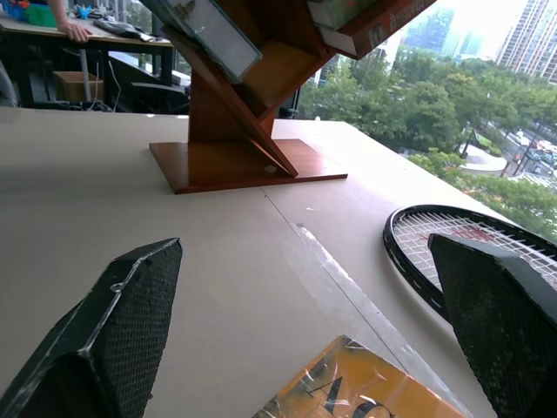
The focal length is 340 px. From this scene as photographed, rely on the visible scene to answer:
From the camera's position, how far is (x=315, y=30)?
409mm

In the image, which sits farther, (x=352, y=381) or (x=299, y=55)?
(x=299, y=55)

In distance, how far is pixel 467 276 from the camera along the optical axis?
3.21 inches

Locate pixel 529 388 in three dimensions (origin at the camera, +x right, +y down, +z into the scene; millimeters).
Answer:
(46, 33, 61)

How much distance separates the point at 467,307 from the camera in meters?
0.081

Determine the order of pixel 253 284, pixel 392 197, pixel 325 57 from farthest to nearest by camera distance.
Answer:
pixel 392 197, pixel 325 57, pixel 253 284

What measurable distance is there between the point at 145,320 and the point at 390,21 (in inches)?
13.85

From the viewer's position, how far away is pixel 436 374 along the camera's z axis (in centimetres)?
26.3

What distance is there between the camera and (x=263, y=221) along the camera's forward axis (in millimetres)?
428

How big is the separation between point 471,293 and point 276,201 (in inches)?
15.69

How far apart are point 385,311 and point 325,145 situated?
467 mm

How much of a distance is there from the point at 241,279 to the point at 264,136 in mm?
231

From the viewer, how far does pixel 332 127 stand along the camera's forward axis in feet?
2.814

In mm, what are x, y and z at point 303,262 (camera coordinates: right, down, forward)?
(31, 57, 368)

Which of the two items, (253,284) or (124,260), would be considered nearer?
(124,260)

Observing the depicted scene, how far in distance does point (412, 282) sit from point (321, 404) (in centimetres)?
17.0

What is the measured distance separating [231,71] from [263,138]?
12.6cm

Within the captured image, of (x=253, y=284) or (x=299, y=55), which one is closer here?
(x=253, y=284)

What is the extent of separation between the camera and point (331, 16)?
0.350m

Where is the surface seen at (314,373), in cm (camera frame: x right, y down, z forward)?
(2.8, 11.2, 23.3)

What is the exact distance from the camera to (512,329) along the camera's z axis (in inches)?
2.60

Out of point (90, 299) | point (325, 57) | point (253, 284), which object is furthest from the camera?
point (325, 57)

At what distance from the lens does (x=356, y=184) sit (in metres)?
0.572
